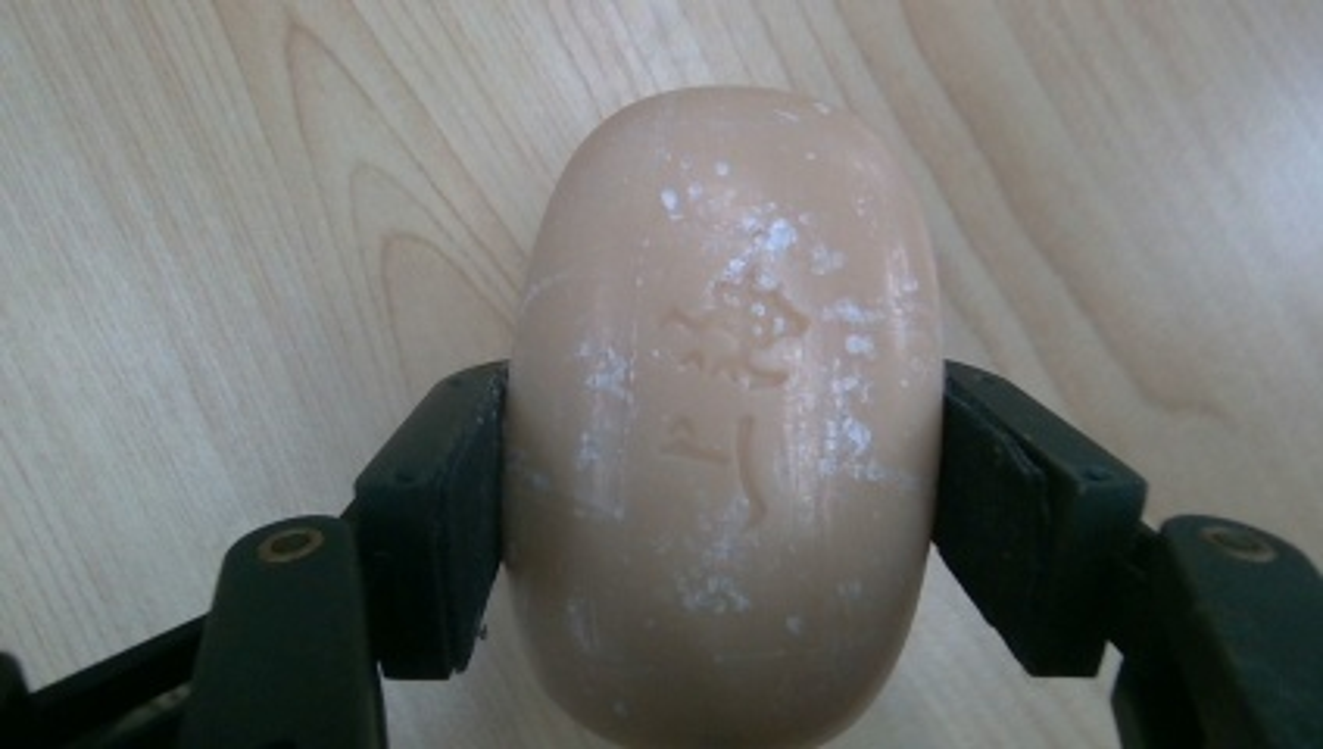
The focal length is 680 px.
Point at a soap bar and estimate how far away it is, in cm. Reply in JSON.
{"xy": [722, 407], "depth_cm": 7.0}
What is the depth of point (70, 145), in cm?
12.7
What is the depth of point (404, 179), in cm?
12.9
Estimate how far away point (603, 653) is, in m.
0.074
